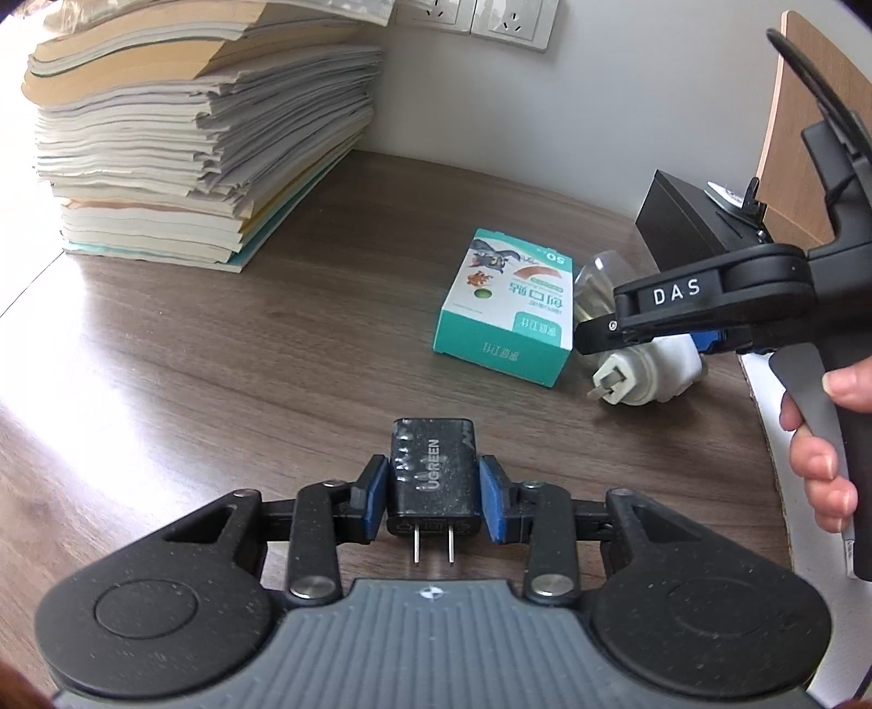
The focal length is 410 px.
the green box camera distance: 21.2 centimeters
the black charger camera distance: 13.7 centimeters
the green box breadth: 6.9 centimeters
